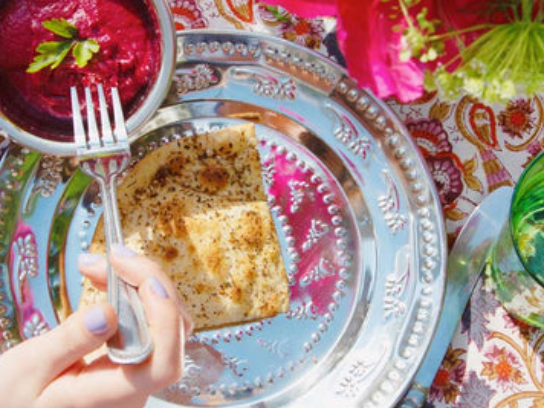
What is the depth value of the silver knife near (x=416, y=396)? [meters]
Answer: Looks like 0.628 meters.
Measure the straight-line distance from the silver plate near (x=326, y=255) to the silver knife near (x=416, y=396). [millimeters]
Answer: I'd say 89 millimeters.
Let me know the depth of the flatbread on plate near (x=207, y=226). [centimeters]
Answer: The flatbread on plate near (x=207, y=226) sits about 65.9 centimeters away.
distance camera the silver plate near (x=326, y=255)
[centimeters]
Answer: It's about 65.8 centimeters away.
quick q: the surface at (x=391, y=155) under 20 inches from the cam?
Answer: no
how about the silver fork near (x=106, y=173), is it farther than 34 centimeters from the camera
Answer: yes
